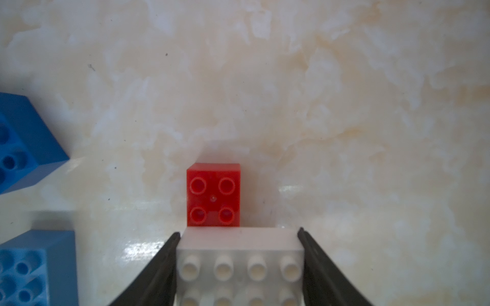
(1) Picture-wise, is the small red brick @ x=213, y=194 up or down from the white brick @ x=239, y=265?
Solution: up
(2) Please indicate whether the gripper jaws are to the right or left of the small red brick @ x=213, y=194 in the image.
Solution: right
